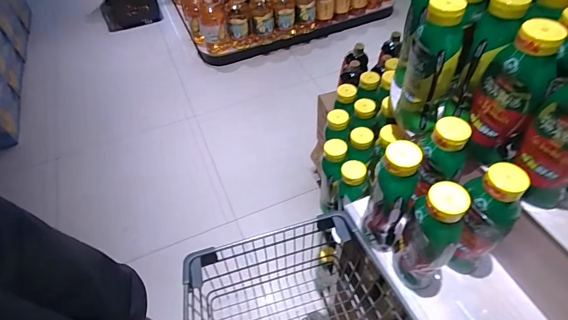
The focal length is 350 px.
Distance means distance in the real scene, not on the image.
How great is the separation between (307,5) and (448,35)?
90.27 inches

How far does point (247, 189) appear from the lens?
2.307 meters

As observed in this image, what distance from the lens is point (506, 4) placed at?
531 millimetres

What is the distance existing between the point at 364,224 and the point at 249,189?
1635 mm

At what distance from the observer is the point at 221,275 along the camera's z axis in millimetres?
827

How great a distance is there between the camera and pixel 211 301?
895mm

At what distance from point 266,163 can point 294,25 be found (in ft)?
3.805

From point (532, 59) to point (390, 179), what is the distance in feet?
0.813

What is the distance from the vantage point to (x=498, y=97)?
1.771ft

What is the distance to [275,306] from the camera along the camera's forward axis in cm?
94.1

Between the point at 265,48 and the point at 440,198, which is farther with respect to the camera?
the point at 265,48

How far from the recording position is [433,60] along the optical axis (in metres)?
0.560

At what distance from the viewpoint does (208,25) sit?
8.487 ft

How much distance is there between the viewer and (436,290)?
636 mm

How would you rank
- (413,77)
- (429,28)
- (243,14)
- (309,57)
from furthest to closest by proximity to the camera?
(309,57) > (243,14) > (413,77) > (429,28)

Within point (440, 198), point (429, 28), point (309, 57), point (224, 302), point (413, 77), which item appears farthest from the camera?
point (309, 57)

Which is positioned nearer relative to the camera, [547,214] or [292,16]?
[547,214]

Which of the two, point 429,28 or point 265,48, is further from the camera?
point 265,48

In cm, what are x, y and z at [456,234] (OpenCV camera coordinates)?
(24.6, 10.6, 50.4)

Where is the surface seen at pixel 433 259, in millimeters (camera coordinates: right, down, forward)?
(234, 156, 553)

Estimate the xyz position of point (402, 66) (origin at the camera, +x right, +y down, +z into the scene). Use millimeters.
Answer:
(241, -191, 719)

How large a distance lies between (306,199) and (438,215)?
1.303 m
